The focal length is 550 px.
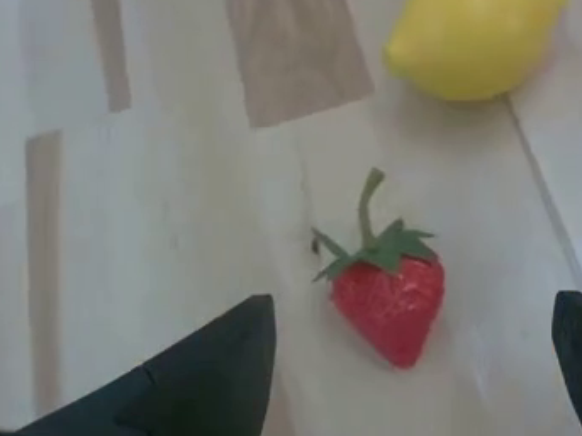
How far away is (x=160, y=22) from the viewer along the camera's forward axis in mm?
233

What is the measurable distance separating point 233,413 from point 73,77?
7.46 inches

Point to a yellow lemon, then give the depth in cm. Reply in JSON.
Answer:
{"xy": [475, 29], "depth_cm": 15.5}

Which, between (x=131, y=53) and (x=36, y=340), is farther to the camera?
(x=131, y=53)

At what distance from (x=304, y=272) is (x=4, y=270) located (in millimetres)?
109

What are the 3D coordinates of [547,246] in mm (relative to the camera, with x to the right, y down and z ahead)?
(79, 9, 163)

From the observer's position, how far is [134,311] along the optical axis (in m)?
0.19

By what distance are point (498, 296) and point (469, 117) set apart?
0.06 meters

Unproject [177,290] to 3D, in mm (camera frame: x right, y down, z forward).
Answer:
(-37, 24, 189)

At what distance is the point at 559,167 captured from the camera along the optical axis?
0.17 metres

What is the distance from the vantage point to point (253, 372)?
0.09m

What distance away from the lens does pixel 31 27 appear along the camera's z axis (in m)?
0.25

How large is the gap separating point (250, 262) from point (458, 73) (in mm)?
89

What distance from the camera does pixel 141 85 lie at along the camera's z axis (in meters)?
0.22

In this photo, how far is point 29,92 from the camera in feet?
0.77

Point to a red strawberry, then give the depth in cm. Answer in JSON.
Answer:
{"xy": [391, 292], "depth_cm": 14.7}

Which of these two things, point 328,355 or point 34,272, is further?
point 34,272

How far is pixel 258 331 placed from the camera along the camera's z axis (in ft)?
0.31

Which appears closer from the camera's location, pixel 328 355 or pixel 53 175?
pixel 328 355
